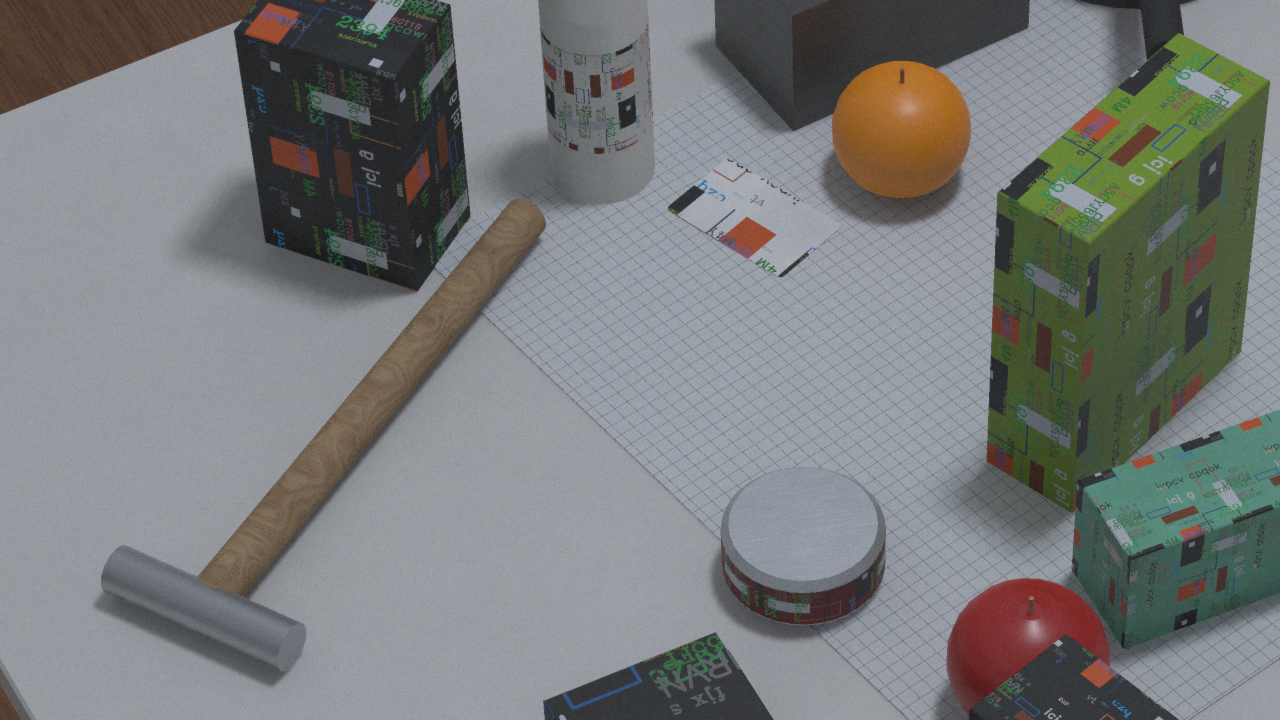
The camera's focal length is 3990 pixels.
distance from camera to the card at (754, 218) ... 226 cm.
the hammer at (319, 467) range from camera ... 211 cm.
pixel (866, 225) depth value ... 225 cm.
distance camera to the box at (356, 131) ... 215 cm.
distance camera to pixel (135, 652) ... 206 cm.
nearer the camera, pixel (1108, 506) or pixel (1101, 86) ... Pixel (1108, 506).
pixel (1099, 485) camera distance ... 202 cm.
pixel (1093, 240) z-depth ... 195 cm.
